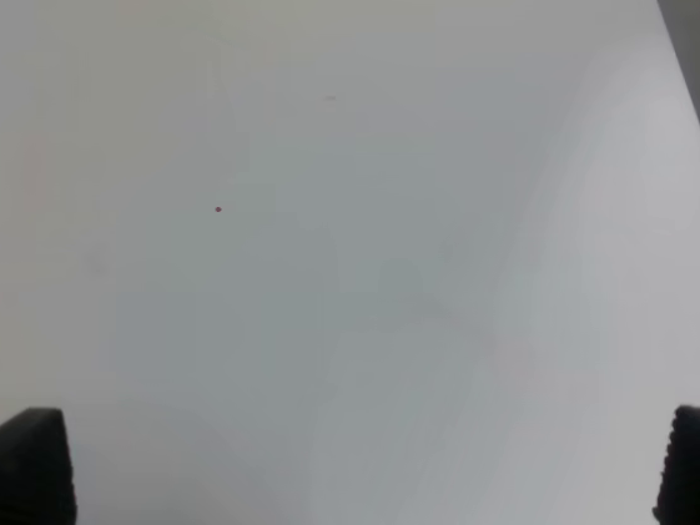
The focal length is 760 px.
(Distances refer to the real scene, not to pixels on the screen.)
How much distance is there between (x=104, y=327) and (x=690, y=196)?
1.196 feet

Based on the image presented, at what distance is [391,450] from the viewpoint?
0.379 m

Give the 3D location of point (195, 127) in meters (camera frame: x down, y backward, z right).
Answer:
(-0.089, -0.507, -0.102)

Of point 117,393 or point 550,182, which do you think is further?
point 550,182

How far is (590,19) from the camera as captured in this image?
592 millimetres

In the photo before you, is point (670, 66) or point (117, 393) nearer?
point (117, 393)

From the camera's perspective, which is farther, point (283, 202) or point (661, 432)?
point (283, 202)

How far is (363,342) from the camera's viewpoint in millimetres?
416

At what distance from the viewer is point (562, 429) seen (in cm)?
38.9

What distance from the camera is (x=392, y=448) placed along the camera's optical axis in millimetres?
380

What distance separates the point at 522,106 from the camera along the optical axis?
0.530 m

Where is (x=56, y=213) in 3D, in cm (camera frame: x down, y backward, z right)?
(-2.9, -46.1, -17.5)

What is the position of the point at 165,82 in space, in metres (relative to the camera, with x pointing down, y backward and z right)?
(-0.124, -0.532, -0.127)

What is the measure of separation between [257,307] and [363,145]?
142 millimetres

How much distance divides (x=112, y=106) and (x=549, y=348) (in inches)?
12.73

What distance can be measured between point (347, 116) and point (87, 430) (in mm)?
262

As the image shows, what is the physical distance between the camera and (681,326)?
42.7 cm

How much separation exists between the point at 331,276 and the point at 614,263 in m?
0.168

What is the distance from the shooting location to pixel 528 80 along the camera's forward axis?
547 mm

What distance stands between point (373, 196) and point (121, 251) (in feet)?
0.509

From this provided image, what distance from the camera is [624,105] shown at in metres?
0.534
